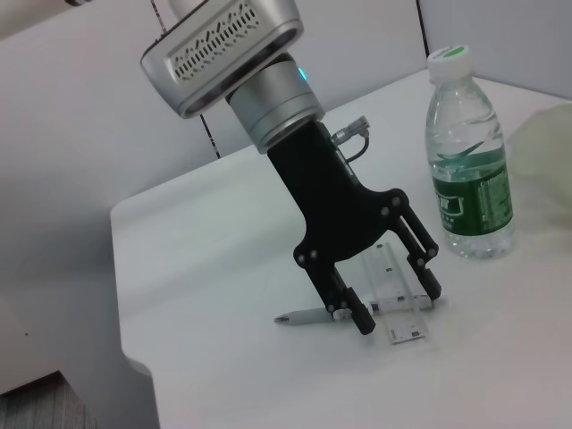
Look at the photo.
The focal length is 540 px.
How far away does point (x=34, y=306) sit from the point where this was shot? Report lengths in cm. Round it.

85

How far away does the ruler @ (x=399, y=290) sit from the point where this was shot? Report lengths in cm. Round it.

47

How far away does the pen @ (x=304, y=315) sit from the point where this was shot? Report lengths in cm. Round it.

47

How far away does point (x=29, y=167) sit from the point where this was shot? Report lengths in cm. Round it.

78

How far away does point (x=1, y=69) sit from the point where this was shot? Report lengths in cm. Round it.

72

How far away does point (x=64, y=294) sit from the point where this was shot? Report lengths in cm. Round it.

86

